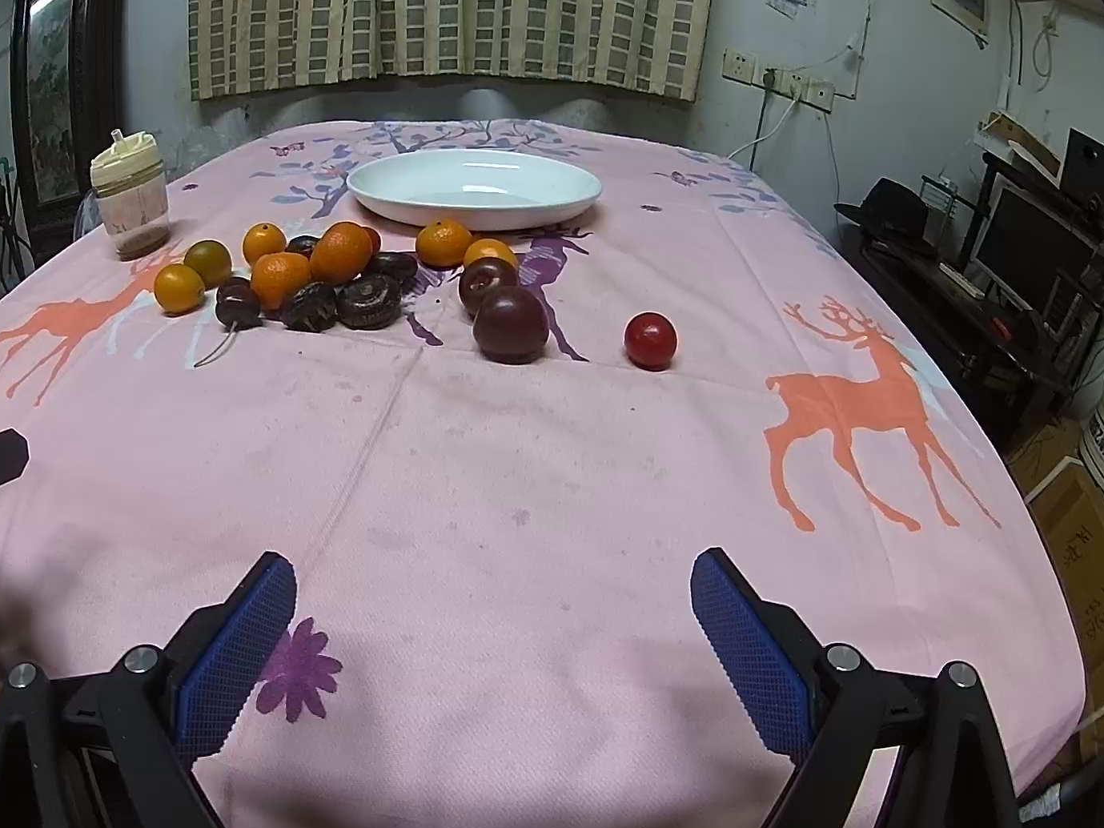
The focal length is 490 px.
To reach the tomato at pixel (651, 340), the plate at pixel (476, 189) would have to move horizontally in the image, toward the right.
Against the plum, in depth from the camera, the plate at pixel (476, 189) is farther.
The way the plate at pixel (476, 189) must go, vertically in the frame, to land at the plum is down.
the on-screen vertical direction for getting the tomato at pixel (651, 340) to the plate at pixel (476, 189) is up
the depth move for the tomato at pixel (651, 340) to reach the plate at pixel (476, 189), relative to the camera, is farther
